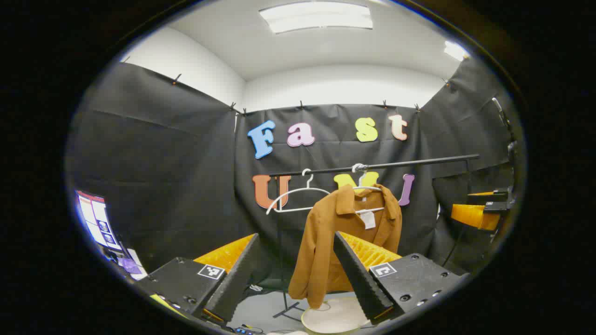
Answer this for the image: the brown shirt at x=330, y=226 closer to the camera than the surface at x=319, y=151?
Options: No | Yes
Yes
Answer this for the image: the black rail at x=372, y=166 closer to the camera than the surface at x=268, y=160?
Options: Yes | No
Yes
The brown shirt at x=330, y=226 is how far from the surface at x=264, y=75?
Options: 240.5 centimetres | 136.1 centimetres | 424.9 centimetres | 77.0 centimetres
240.5 centimetres
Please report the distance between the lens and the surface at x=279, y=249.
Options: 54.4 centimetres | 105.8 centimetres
105.8 centimetres
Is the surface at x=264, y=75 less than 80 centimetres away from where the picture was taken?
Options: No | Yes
No
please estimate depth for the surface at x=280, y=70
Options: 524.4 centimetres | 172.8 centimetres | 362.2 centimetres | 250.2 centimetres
172.8 centimetres
